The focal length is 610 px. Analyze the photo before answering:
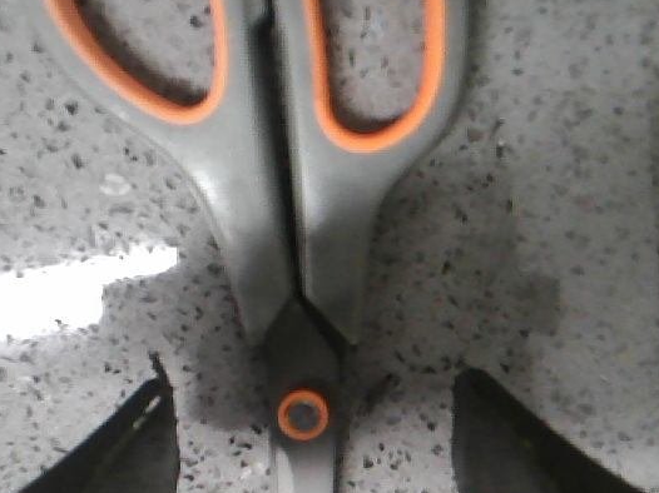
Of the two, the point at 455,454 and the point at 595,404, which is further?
the point at 595,404

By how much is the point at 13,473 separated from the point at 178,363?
0.156 ft

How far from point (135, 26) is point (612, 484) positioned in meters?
0.110

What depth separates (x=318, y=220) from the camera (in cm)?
11.8

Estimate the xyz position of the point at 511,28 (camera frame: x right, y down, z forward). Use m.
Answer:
(0.035, -0.042, 0.121)

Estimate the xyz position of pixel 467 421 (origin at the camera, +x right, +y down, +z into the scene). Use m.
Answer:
(0.024, 0.030, 0.107)

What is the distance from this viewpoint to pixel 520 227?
12.9 centimetres

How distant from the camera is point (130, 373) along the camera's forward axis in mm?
135

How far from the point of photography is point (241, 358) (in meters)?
0.134

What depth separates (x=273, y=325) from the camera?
0.124 meters

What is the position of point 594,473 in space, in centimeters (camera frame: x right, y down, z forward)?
(3.4, 3.0, 8.1)

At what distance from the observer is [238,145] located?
0.114m

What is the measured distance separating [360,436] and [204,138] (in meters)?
0.074

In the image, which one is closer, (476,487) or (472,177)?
(476,487)

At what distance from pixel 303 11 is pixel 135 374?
84 mm

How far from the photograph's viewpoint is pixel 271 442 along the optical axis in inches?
5.18

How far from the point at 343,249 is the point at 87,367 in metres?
0.064

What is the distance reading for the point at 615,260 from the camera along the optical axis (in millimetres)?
131

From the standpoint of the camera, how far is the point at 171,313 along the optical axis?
0.132 meters

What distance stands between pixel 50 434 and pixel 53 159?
0.062 meters
